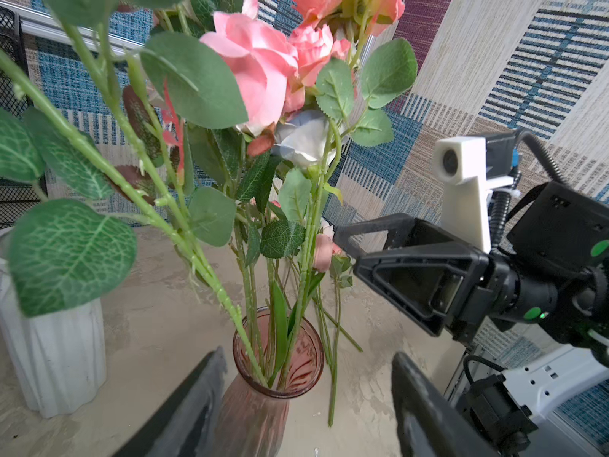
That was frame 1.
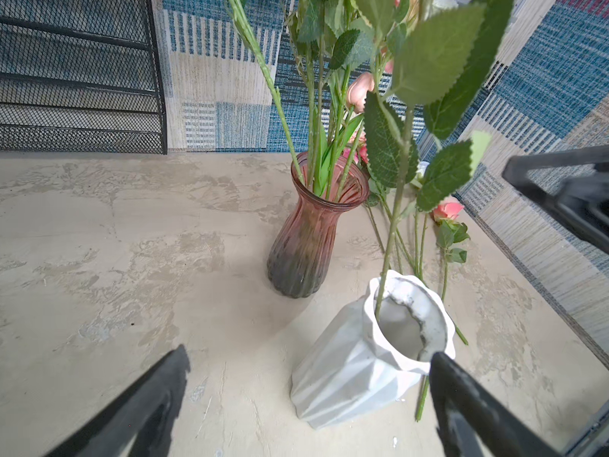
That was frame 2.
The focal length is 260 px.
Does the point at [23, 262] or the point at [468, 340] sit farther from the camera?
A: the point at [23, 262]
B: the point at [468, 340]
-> B
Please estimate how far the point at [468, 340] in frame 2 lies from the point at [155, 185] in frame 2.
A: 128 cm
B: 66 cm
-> B
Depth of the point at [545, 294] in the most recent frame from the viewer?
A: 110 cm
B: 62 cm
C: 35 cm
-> B
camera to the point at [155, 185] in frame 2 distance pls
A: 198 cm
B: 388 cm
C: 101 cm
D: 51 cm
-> D
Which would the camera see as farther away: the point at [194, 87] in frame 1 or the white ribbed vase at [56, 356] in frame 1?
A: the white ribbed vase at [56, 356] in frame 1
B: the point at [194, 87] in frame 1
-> A
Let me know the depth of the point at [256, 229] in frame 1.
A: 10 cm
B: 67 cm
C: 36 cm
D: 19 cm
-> D
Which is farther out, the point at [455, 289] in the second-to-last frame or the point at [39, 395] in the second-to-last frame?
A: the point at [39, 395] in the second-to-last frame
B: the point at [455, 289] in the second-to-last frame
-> A
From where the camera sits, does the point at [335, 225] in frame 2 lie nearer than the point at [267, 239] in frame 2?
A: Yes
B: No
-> A
